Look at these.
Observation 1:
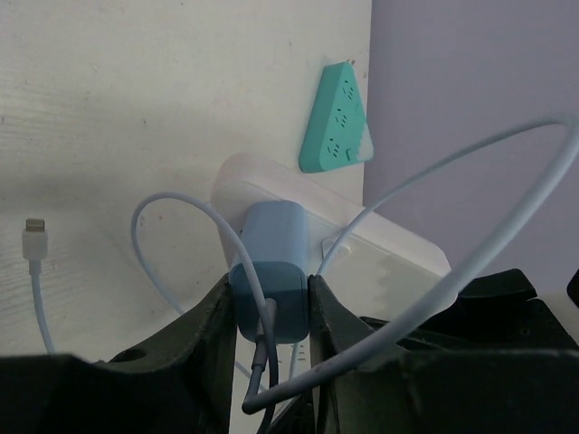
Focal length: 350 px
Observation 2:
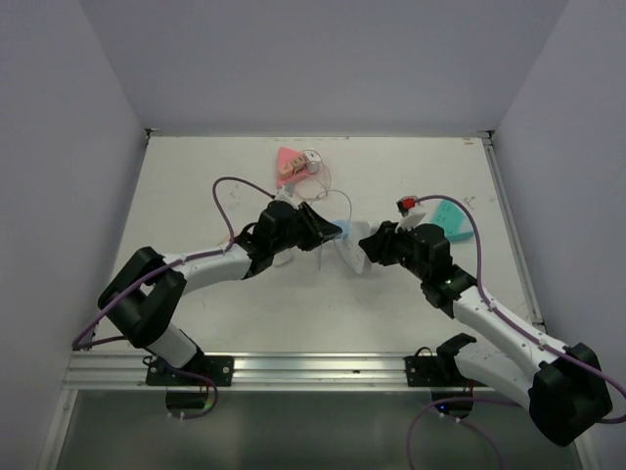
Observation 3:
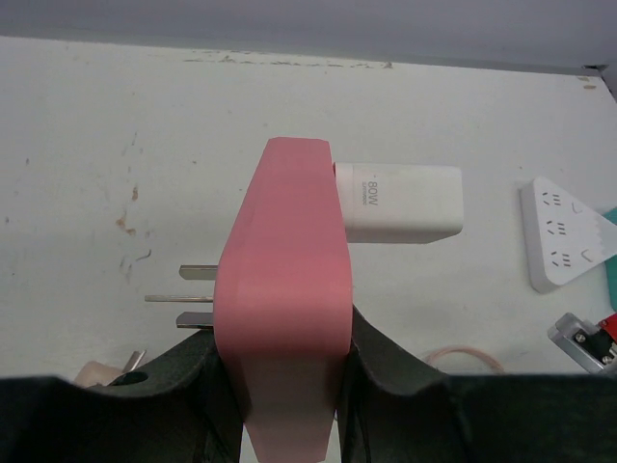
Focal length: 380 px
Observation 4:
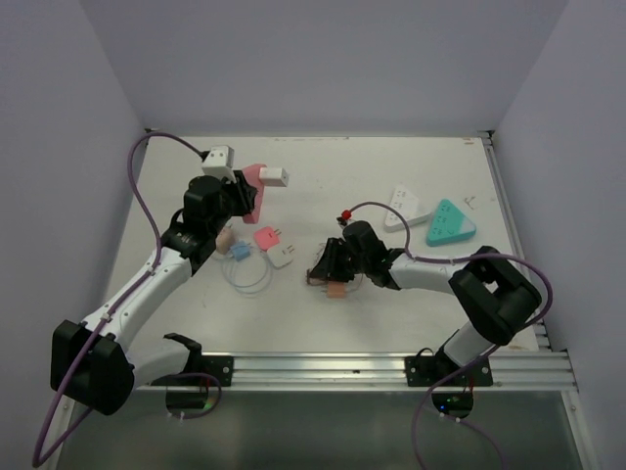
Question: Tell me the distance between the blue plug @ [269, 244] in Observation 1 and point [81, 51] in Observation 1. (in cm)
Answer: 16.2

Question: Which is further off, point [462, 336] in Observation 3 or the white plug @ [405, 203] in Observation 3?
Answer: point [462, 336] in Observation 3

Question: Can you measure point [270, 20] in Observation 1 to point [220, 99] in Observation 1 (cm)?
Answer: 11.3

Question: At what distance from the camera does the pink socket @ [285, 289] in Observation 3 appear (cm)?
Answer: 8.4

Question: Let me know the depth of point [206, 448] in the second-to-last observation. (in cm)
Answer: 7.7

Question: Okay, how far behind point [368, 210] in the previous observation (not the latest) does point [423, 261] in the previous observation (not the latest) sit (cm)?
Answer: 27.1

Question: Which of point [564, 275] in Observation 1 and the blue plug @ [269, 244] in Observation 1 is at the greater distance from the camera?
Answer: point [564, 275] in Observation 1

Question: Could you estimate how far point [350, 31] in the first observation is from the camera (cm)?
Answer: 51.4

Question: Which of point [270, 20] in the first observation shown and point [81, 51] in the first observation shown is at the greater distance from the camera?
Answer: point [270, 20] in the first observation shown

